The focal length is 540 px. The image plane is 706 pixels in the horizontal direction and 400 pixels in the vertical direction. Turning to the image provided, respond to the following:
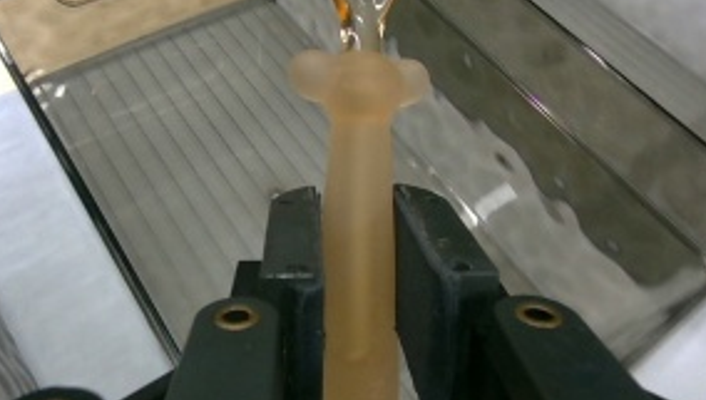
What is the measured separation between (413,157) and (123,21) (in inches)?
6.60

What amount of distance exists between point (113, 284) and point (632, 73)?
0.31 meters

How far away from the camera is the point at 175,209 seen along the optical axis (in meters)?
0.24

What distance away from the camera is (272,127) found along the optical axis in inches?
10.61

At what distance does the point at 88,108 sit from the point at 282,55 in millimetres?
105

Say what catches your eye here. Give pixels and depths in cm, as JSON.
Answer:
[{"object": "translucent plastic utensil", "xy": [356, 269], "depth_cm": 9.1}]

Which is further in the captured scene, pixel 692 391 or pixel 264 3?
pixel 264 3

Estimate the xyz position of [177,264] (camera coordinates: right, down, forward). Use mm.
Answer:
(-74, 27, 222)

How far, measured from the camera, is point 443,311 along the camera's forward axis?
76 millimetres

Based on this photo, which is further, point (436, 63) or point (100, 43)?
point (100, 43)

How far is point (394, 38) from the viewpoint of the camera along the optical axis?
0.25 m

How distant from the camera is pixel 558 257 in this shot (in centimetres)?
22.8

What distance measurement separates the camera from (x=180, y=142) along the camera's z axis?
256 mm

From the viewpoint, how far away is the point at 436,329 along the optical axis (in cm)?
7.7

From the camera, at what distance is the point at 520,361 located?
6.4 cm

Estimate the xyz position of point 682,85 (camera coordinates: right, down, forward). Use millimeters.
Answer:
(197, -69, 338)

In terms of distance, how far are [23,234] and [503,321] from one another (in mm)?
215

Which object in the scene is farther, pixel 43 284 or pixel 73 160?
pixel 73 160
